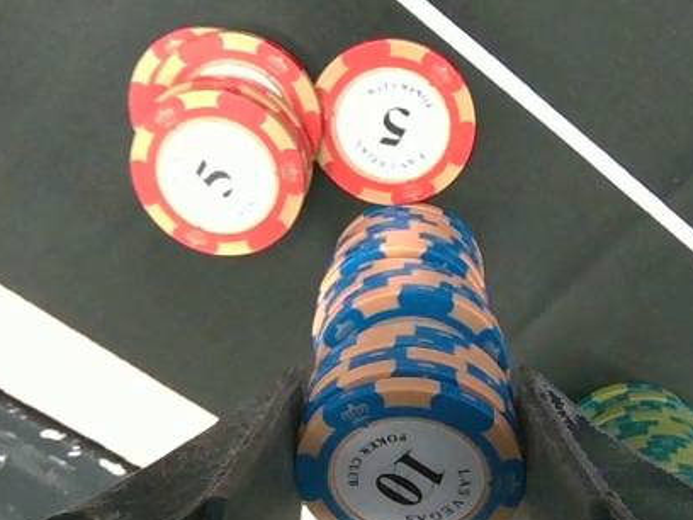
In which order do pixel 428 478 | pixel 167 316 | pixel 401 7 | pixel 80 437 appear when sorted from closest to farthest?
1. pixel 428 478
2. pixel 401 7
3. pixel 167 316
4. pixel 80 437

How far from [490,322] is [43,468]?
169 millimetres

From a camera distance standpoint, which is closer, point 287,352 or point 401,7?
point 401,7

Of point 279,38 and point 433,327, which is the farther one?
point 279,38

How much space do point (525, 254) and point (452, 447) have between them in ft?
0.304

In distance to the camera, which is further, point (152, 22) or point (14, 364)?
point (14, 364)

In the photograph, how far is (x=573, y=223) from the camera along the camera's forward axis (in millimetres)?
184

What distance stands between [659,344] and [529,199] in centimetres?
5.8

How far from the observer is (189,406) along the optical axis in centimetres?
22.5

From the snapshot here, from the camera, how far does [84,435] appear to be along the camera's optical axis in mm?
236

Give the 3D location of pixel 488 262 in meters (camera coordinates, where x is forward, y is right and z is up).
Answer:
(0.192, 0.038, -0.001)

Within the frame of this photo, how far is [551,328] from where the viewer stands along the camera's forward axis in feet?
0.650

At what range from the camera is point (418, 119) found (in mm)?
174

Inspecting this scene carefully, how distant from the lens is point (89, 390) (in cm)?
22.7

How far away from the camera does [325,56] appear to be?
6.85 inches

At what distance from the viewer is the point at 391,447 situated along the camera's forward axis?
10.8cm

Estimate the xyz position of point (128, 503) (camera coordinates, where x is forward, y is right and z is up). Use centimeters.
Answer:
(7.7, -2.2, -2.5)

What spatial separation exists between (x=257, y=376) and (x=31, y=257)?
6.9 centimetres

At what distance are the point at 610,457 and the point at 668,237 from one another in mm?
110

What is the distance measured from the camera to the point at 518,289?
0.636ft

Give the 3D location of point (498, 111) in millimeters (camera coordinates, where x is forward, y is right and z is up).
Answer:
(174, 36, 35)

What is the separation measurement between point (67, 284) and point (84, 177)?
33 mm

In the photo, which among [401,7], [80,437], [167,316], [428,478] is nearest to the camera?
[428,478]
